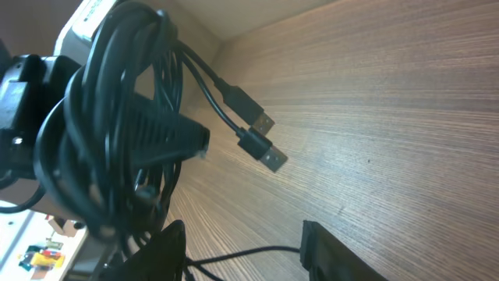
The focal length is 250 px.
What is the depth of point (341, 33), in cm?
45.2
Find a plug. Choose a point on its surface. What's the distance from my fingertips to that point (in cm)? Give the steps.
Where the fingertips would meet: pixel (246, 232), depth: about 9.5 cm
Plug: pixel (255, 144), depth: about 14.6 cm
Ahead = object depth - fingertip depth = 14.6 - 9.5 = 5.1 cm
Right of the fingertips: about 0.5 cm
Down from the fingertips: about -3.3 cm
Total distance = sqrt(ahead^2 + right^2 + down^2) = sqrt(5.1^2 + 0.5^2 + (-3.3)^2) = 6.1 cm
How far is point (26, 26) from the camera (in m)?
0.668
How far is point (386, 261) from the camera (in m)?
0.247
